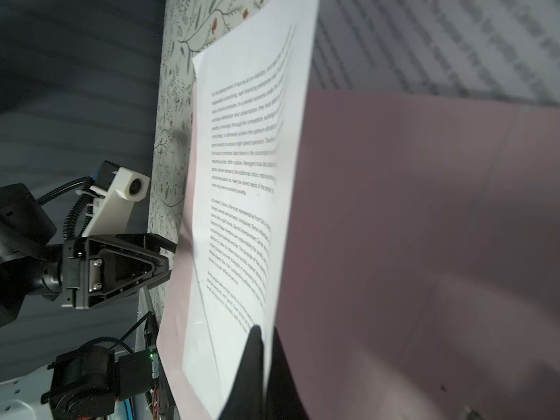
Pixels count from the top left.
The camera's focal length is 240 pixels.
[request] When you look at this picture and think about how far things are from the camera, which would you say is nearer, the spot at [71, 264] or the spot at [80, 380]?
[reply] The spot at [71, 264]
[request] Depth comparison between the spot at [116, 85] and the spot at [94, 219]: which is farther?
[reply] The spot at [116, 85]
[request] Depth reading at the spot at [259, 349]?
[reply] 0.079 m
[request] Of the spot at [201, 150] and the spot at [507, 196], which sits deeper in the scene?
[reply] The spot at [201, 150]
